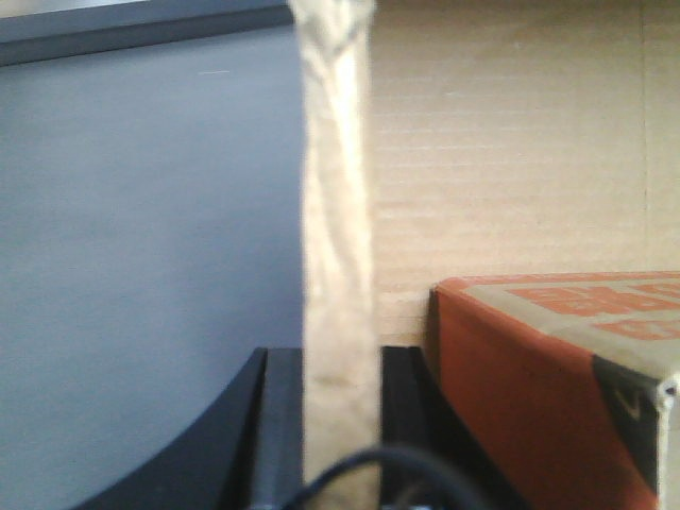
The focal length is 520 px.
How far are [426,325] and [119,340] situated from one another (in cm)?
34.3

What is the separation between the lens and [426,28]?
9.91 inches

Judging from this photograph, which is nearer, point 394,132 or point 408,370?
point 408,370

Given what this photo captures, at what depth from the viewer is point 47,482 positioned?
1.357 feet

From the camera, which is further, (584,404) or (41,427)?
(41,427)

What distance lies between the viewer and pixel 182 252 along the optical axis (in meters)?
0.550

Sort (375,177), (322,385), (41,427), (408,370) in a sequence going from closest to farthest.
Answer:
(322,385), (408,370), (375,177), (41,427)

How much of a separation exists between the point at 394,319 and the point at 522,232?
0.249 ft

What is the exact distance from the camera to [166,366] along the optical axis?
1.571ft

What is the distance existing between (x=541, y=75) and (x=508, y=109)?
0.023 metres

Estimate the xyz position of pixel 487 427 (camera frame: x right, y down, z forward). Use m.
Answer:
(0.053, 0.065, 0.177)

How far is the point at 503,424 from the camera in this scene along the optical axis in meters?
0.165

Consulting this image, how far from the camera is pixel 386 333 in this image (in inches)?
9.68

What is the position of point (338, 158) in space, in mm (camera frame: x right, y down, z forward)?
(2, -11, 78)

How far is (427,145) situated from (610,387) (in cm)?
16.1

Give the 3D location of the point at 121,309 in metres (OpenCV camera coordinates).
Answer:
(-0.198, 0.075, 0.509)

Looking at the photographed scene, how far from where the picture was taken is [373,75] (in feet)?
0.818

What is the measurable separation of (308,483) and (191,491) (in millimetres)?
18

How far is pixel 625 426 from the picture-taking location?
11.1cm

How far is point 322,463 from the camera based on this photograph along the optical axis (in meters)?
0.075

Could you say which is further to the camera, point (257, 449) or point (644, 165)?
point (644, 165)

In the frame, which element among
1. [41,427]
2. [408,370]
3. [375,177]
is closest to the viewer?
[408,370]

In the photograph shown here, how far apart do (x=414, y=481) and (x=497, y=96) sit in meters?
0.214
